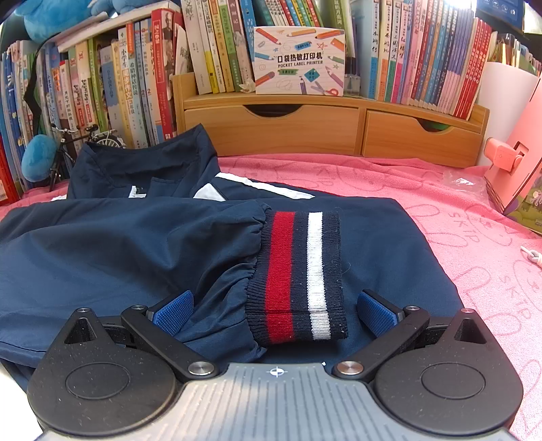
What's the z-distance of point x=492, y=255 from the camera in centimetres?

18.3

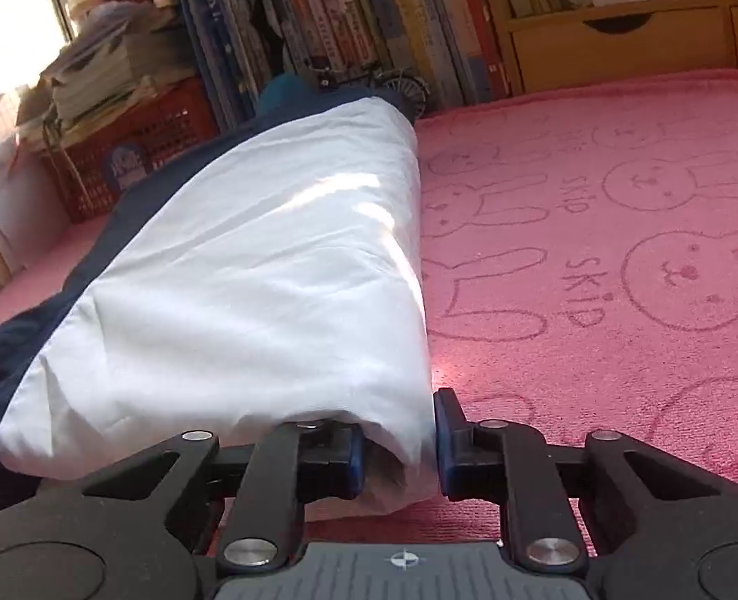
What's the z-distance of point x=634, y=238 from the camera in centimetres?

22.9

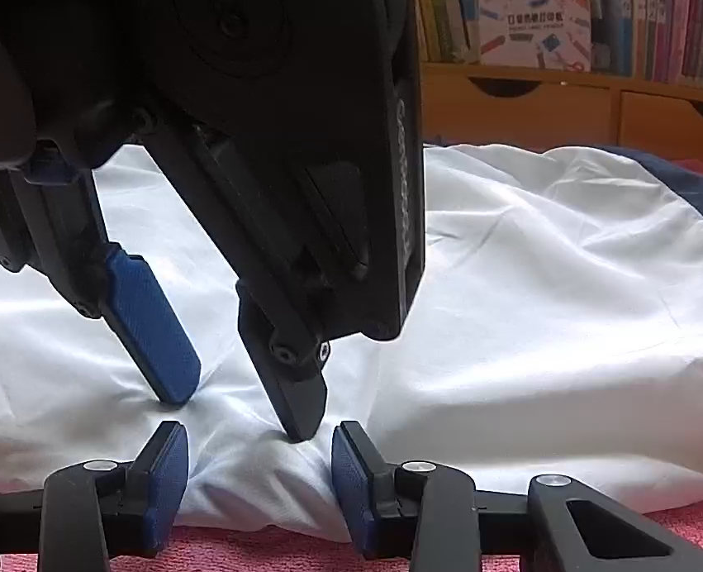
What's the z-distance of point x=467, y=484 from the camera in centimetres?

9.4

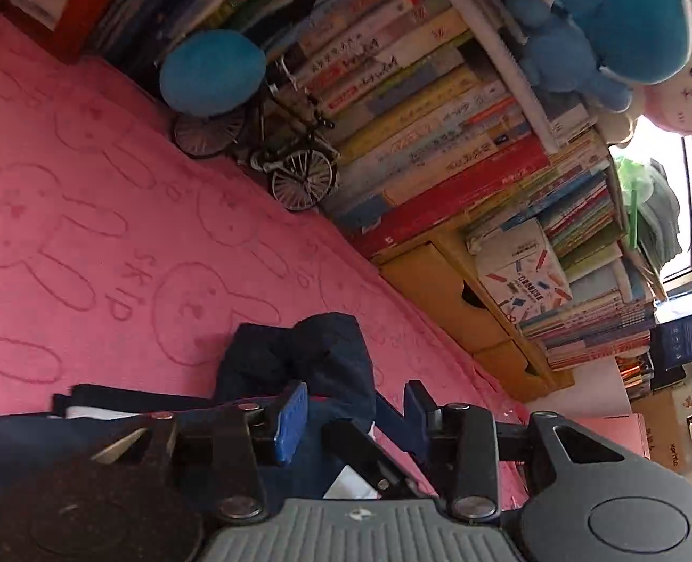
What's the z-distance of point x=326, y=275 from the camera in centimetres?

37.3

